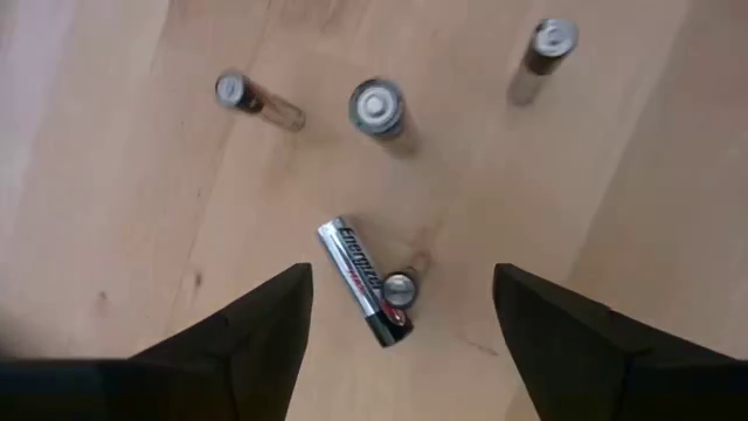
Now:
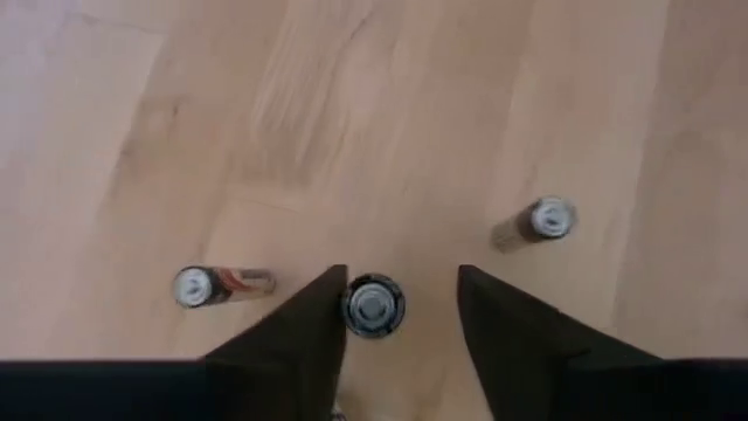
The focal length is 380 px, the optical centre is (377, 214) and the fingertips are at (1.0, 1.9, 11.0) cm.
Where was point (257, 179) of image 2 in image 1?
[295, 21]
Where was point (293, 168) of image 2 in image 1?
[328, 12]
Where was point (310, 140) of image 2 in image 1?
out of view
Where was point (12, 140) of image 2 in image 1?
out of view
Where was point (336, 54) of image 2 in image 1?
out of view
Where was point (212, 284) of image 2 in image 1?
[244, 86]
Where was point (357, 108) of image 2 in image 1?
out of view
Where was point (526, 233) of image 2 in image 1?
[533, 63]
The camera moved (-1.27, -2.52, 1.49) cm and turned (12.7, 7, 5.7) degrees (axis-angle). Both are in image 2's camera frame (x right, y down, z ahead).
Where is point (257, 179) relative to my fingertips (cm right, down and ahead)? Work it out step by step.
Same point in image 1: (295, 21)
Lens distortion: small
With the camera's turn undone = (295, 21) rotated by (-12.7, -7, -5.7) degrees = (239, 123)
Shift in y = 123 - 179 = -56 px
Pixels from centre = 123 - 214 = -91 px
Depth = (focal length × move down - pixels from centre × move ahead) / shift = (380 × (-2.52) - (-91) × 1.49) / (-56) = (-957.6 - (-135.59)) / (-56) = -822.01 / (-56) = 14.7 cm
Right of the camera = (x - centre x) × depth / focal length = (257 - 377) × 14.7 / 380 = -4.6 cm
Down from the camera = (y - centre y) × depth / focal length = (179 - 214) × 14.7 / 380 = -1.4 cm
Offset = (right, down, depth) - fingertips = (-4.6, -1.4, 14.7) - (1.0, 1.9, 11.0) = (-5.6, -3.3, 3.7) cm
Between the fingers? no
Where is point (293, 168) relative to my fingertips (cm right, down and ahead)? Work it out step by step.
Same point in image 1: (328, 12)
Lens distortion: small
With the camera's turn undone = (328, 12) rotated by (-12.7, -7, -5.7) degrees = (271, 114)
Shift in y = 114 - 168 = -54 px
Pixels from centre = 114 - 214 = -100 px
Depth = (focal length × move down - pixels from centre × move ahead) / shift = (380 × (-2.52) - (-100) × 1.49) / (-54) = (-957.6 - (-149)) / (-54) = -808.6 / (-54) = 15.0 cm
Right of the camera = (x - centre x) × depth / focal length = (293 - 377) × 15.0 / 380 = -3.3 cm
Down from the camera = (y - centre y) × depth / focal length = (168 - 214) × 15.0 / 380 = -1.8 cm
Offset = (right, down, depth) - fingertips = (-3.3, -1.8, 15.0) - (1.0, 1.9, 11.0) = (-4.3, -3.7, 4.0) cm
Between the fingers? no
